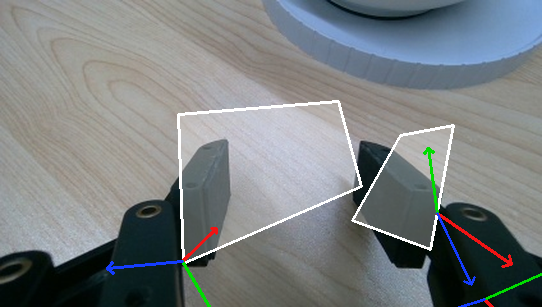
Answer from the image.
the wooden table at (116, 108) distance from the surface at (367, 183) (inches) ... 4.5
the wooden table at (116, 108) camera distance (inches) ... 5.1
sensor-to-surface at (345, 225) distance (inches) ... 4.0
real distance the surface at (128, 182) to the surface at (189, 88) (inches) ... 2.1
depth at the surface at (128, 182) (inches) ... 4.3
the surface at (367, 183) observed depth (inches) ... 3.4
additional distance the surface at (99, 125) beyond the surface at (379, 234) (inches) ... 1.7
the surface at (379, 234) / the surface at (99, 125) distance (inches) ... 4.8
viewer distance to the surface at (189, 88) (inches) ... 5.3
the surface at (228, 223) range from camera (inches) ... 4.0
